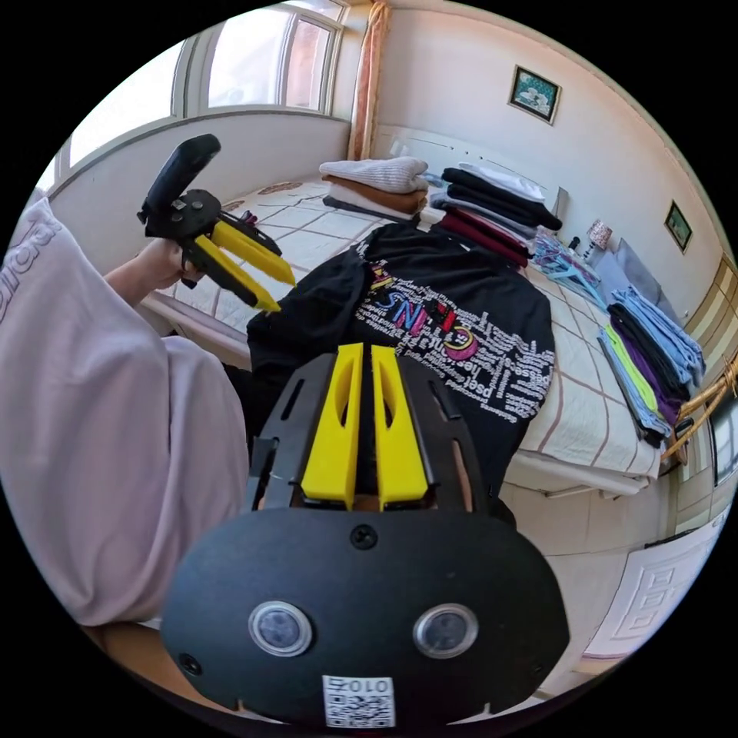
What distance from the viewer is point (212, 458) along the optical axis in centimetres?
17.1

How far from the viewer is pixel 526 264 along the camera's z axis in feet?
1.636

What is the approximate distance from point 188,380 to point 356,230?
0.567 m

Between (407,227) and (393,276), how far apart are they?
0.284 m

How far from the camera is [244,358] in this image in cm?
44.3

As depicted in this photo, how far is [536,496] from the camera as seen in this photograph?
2.276ft

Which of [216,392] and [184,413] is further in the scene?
[216,392]

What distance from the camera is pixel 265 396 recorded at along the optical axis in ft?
0.896

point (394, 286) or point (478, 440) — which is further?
point (394, 286)

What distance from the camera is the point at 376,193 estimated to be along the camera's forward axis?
0.545 meters

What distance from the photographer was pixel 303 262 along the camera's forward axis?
41.2 centimetres

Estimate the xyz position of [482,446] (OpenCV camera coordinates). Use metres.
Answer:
(0.157, 0.095, 0.262)

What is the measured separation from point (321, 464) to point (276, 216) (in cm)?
81.6

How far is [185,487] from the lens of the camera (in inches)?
5.20

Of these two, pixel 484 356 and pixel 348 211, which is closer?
pixel 484 356

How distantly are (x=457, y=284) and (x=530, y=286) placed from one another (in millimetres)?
259

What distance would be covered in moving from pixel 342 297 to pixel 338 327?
58 millimetres

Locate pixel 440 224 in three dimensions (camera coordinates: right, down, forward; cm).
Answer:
(23.3, -48.6, 57.0)

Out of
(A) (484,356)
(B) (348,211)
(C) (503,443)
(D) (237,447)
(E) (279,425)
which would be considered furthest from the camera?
(B) (348,211)

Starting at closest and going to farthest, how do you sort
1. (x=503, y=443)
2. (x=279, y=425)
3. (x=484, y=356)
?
(x=279, y=425) < (x=503, y=443) < (x=484, y=356)

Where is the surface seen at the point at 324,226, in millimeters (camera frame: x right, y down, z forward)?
(-124, -434, 534)

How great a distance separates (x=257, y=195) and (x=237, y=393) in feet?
3.546

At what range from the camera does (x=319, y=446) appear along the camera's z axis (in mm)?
70
